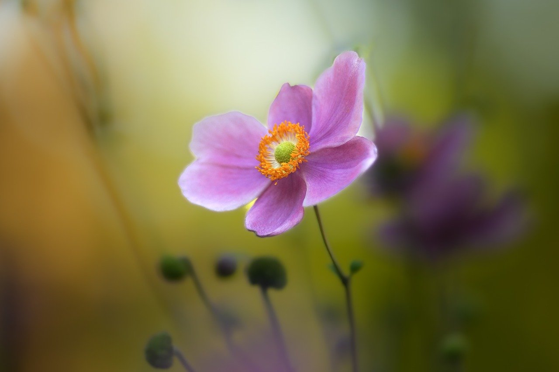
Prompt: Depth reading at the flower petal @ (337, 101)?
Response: 18.4 centimetres

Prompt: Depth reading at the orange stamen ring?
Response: 20.0 centimetres

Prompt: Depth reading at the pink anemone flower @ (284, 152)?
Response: 19.7 centimetres

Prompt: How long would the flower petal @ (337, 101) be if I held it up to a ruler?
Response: 3.0 centimetres

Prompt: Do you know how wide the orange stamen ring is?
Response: 2.0 centimetres

